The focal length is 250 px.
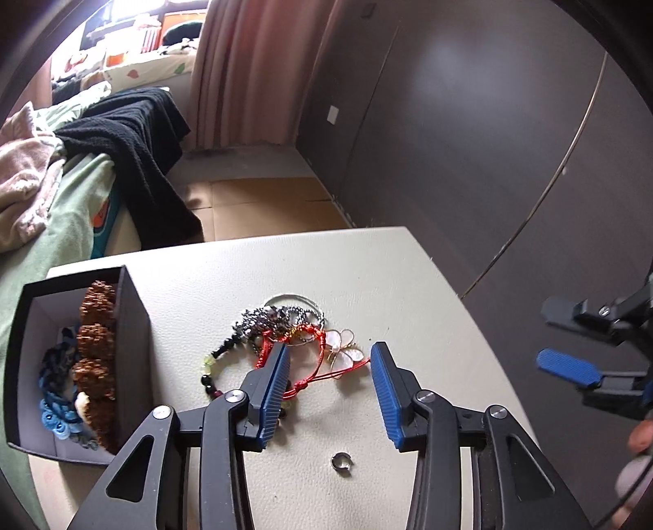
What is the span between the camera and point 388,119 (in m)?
0.712

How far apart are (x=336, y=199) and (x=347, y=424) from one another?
1074mm

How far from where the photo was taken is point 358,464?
129 mm

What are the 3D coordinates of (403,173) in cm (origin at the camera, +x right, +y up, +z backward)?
(23.6, 34.8, -71.8)

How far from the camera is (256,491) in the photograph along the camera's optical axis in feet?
0.342

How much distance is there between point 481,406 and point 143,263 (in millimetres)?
324

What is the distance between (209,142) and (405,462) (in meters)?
1.527

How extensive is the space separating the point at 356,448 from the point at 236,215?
934 millimetres

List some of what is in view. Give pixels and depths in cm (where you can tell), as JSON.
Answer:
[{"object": "black knitted throw", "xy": [135, 139], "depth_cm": 39.1}, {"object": "bed", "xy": [53, 245]}, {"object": "cream table", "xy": [327, 269], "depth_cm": 23.0}, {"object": "pink blanket", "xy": [21, 179]}]

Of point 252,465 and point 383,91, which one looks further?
point 383,91

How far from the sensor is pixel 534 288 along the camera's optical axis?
0.406m

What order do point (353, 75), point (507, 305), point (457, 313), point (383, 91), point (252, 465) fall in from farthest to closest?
point (353, 75)
point (383, 91)
point (507, 305)
point (457, 313)
point (252, 465)

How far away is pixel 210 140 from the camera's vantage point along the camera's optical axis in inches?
44.07

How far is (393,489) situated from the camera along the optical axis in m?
0.120

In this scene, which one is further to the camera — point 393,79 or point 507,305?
point 393,79

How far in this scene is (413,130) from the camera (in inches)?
24.94

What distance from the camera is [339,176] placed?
106.3 centimetres

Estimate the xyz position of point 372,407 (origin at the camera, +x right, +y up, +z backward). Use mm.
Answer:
(31, -86, -158)
